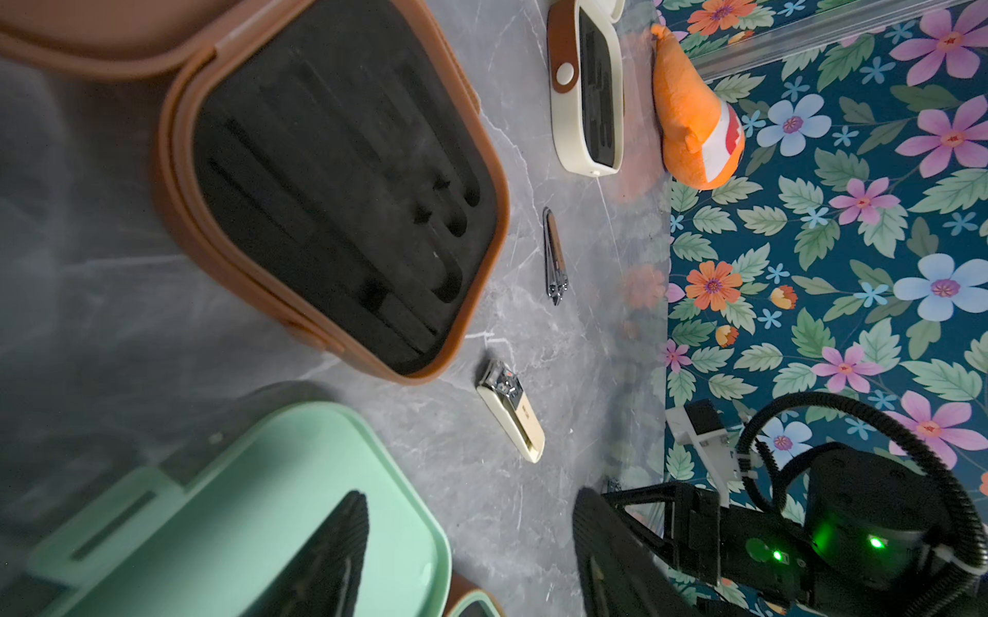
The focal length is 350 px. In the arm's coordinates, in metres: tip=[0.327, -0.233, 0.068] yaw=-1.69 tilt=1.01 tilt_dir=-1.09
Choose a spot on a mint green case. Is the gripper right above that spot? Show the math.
Mint green case: pixel (200, 547)
Going straight down, the gripper lands at: (366, 461)
Gap right in the picture ≈ -0.049 m
Gap up in the picture ≈ -0.007 m
Picture right, in the arm's axes = (cos(yaw), sin(yaw)) = (cos(-1.69), sin(-1.69)) = (-0.119, -0.993)
Picture up, in the arm's axes = (-sin(yaw), cos(yaw)) = (0.993, -0.119)
Move = gap right * picture right + gap up * picture up = -0.049 * (-0.119, -0.993) + (-0.007) * (0.993, -0.119) = (-0.001, 0.049) m
New position = tip + move = (0.327, -0.233) + (-0.001, 0.049) = (0.326, -0.184) m
Distance to move = sqrt((-0.001)^2 + 0.049^2) = 0.049 m
Lined up (within 0.02 m)? 0.049 >= 0.02, so no
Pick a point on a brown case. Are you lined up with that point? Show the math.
Brown case: pixel (104, 39)
Going straight down, the gripper lands at: (366, 461)
Gap right in the picture ≈ -0.069 m
Gap up in the picture ≈ 0.097 m
Picture right, in the arm's axes = (cos(yaw), sin(yaw)) = (cos(-1.69), sin(-1.69)) = (-0.119, -0.993)
Picture up, in the arm's axes = (-sin(yaw), cos(yaw)) = (0.993, -0.119)
Move = gap right * picture right + gap up * picture up = -0.069 * (-0.119, -0.993) + 0.097 * (0.993, -0.119) = (0.105, 0.057) m
New position = tip + move = (0.327, -0.233) + (0.105, 0.057) = (0.432, -0.176) m
Distance to move = sqrt(0.105^2 + 0.057^2) = 0.119 m
Lined up (within 0.02 m)? 0.119 >= 0.02, so no
